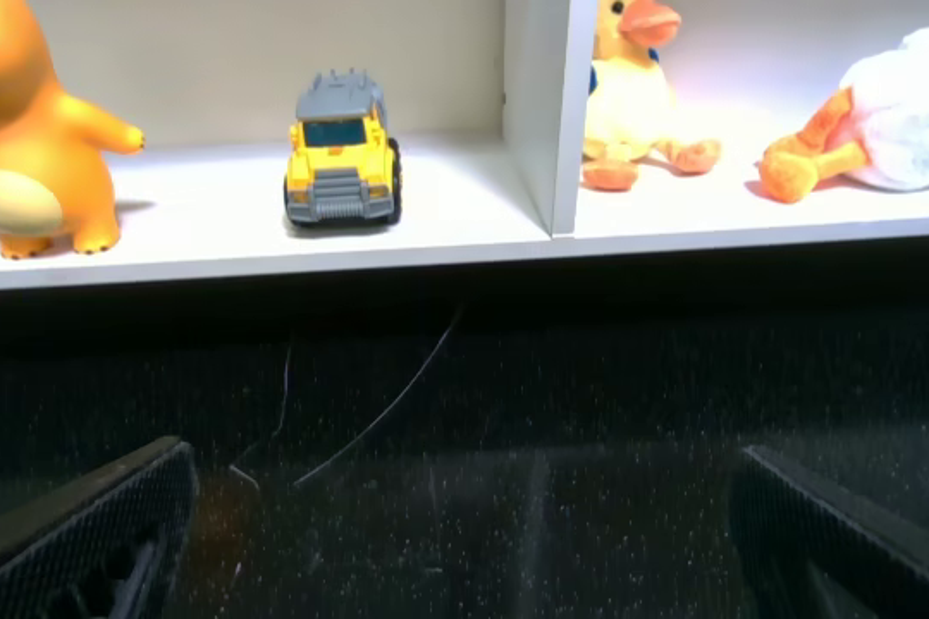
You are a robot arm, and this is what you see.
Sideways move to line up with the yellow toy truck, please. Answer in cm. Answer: left 5.6
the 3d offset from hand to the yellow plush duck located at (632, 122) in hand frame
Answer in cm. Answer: right 11.2; up 2.2; forward 31.2
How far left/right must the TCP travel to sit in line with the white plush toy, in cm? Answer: right 23.7
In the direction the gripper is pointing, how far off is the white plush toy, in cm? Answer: 25.5
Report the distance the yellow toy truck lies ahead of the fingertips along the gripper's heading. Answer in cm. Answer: 21.5
